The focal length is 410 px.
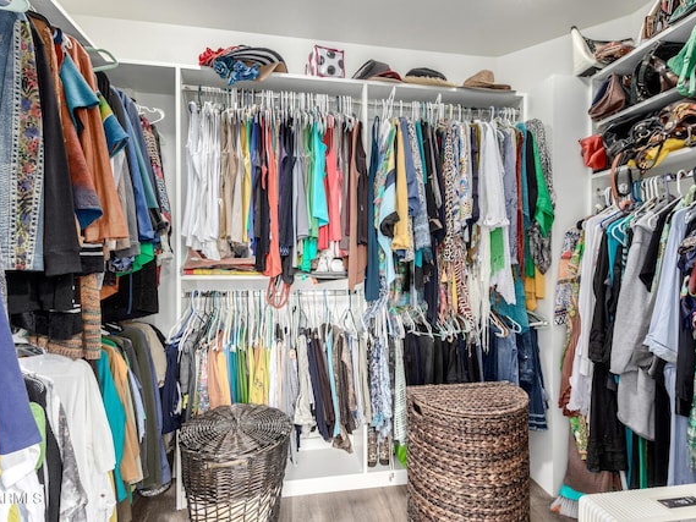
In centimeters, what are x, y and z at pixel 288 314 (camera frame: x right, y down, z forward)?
(-34, 30, 229)

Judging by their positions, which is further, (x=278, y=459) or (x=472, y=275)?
(x=472, y=275)

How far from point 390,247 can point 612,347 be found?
3.39 feet

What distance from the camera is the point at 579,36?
2.13 m

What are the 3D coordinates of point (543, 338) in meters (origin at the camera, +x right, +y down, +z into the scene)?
(1.07, 0.42, 2.22)

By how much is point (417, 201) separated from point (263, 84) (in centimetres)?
105

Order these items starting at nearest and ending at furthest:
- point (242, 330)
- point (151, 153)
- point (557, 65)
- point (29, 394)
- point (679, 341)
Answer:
point (29, 394), point (679, 341), point (151, 153), point (242, 330), point (557, 65)

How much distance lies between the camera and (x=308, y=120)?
2105 millimetres

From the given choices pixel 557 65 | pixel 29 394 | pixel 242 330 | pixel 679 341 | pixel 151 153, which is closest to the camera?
pixel 29 394

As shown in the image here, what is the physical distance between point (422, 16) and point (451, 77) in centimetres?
54

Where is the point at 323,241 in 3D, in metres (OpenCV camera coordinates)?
(-0.12, -0.10, 2.06)

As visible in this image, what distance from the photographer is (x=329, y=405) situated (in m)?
2.05

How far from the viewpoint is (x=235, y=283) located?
242cm

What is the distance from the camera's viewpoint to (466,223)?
206cm

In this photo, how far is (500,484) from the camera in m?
1.60

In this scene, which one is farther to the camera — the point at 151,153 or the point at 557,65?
the point at 557,65

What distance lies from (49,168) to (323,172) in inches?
48.8

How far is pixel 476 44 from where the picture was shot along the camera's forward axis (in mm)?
2550

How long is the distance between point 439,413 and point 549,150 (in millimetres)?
1494

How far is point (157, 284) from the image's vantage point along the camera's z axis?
192 centimetres

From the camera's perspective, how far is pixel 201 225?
77.6 inches

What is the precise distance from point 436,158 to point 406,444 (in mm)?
1449

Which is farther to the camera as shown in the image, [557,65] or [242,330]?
[557,65]
